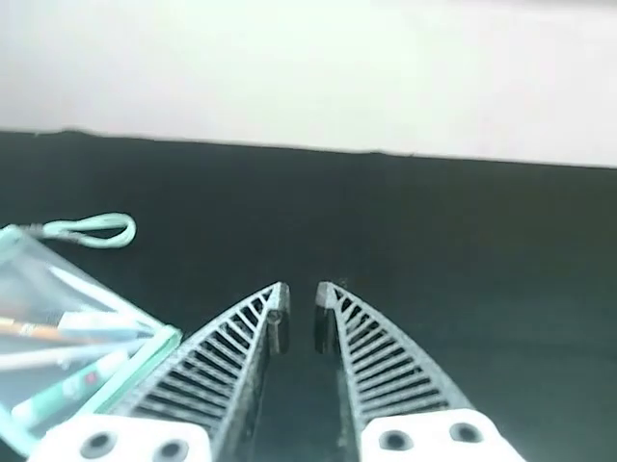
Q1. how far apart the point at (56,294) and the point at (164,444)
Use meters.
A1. Straight line: 0.392 m.

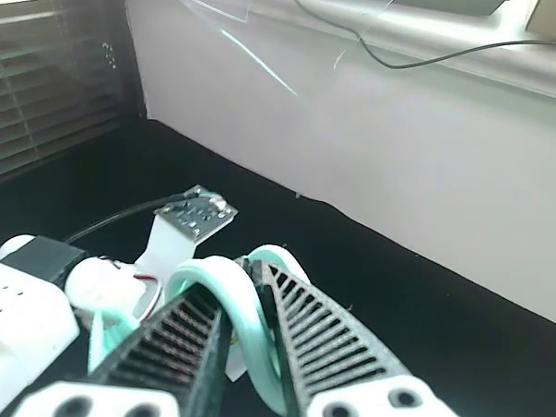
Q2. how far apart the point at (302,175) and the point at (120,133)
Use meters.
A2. Straight line: 0.350 m.

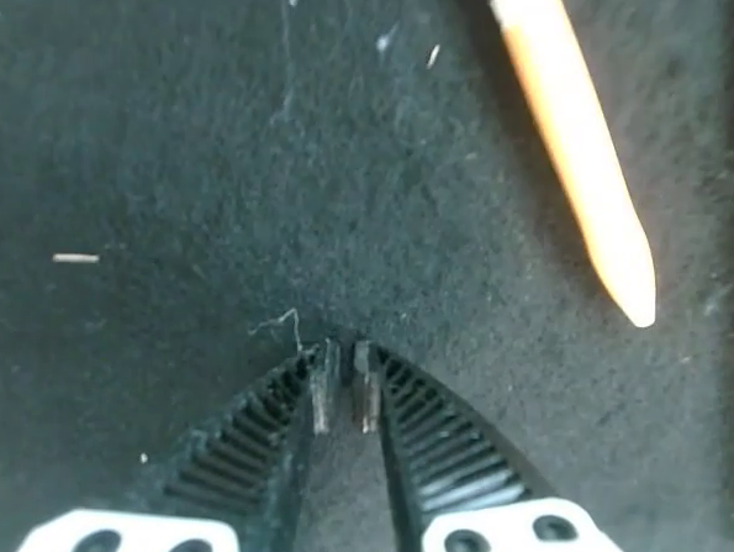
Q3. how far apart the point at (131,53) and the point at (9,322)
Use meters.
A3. Straight line: 0.066 m.

